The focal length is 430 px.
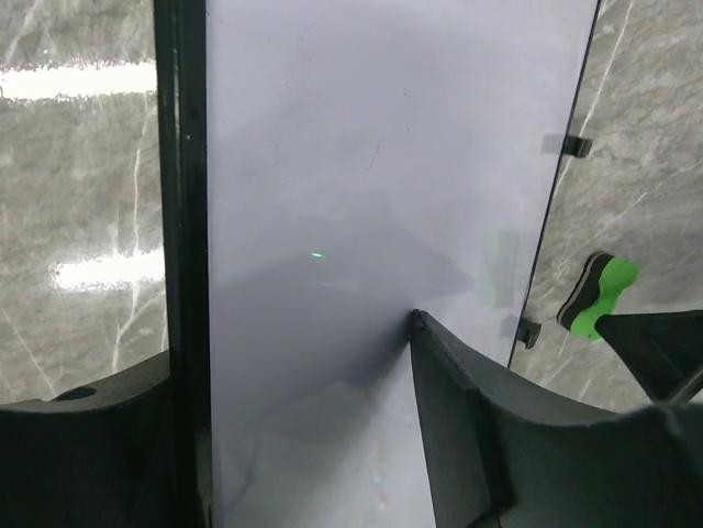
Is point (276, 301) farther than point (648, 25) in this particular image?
No

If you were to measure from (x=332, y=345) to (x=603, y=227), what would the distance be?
31.3 cm

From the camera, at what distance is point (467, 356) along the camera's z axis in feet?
0.326

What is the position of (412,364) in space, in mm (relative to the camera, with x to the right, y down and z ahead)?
(20, 32, 140)

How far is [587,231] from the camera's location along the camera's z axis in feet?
1.141

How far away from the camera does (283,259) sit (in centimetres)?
10.5

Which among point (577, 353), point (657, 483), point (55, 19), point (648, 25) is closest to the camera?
point (657, 483)

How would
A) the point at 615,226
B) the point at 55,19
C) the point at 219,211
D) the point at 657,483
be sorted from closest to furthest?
the point at 657,483
the point at 219,211
the point at 55,19
the point at 615,226

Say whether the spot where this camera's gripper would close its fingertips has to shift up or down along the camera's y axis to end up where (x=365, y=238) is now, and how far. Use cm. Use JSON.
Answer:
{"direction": "up", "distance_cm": 2.6}

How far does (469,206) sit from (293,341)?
87 mm

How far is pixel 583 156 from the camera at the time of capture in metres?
0.302

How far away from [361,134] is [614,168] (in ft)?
0.993

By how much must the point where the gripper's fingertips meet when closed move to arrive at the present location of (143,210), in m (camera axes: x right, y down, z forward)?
(-0.123, -0.053, 0.118)

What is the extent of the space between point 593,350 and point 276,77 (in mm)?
407

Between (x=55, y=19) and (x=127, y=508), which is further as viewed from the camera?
(x=55, y=19)

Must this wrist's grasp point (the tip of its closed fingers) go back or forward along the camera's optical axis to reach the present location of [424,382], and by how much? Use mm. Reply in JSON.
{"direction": "back", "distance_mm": 30}

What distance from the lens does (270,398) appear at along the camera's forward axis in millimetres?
115

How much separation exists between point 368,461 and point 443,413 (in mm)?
79

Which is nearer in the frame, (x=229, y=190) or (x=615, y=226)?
(x=229, y=190)

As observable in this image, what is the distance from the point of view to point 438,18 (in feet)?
0.406

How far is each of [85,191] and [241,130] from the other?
0.715 ft

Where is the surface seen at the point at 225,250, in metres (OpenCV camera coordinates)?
(-0.027, -0.004, 0.092)

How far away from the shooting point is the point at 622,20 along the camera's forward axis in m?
0.293

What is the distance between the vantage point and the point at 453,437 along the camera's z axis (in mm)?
86

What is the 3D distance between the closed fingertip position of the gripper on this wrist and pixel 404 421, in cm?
5.6

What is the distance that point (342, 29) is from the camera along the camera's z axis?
0.329 ft

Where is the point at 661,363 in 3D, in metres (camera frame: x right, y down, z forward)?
(0.203, 0.063, 0.276)
